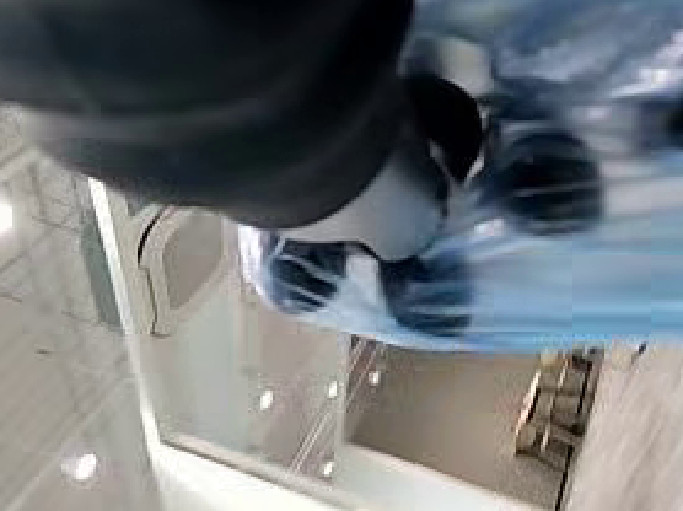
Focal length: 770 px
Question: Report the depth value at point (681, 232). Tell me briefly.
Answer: 10.9 cm or so.

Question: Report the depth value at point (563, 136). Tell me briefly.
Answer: 10.7 cm or so.

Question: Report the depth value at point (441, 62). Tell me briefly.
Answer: 10.5 cm or so.

